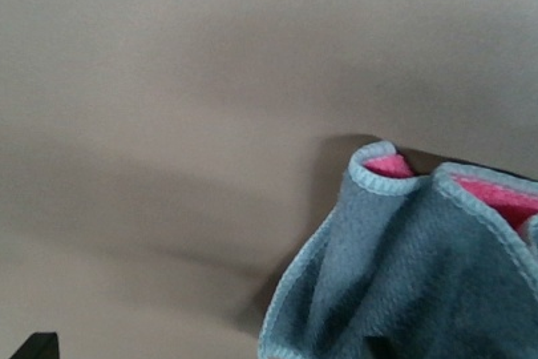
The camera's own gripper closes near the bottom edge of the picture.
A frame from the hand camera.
> Before grasping the towel at x=456, y=263, does the gripper need to go left? Answer yes or no.
No.
> Distance from the jaw tips to the towel at x=456, y=263 along the approach axis in m?
~0.014 m.
